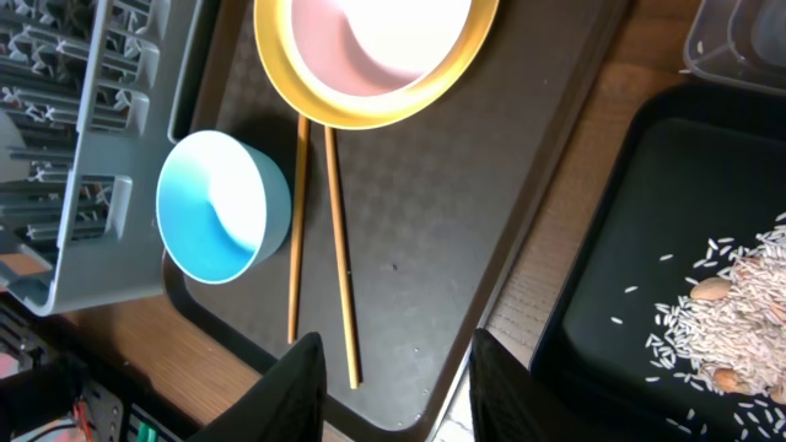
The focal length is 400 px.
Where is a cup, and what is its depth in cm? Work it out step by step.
Position in the image: (222, 192)
Edge pixels: (180, 142), (257, 263)
Size in pixels = √((257 - 180)² + (263 - 142)²) = 143 px
True size ≈ 11.7 cm
Depth = focal length · true size / size in pixels = 400 · 11.7 / 143 = 32.7 cm
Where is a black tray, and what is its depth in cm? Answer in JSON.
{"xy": [696, 182], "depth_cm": 21.8}
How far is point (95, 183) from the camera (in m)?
0.32
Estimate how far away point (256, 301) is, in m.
0.36
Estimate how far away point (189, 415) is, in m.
0.40
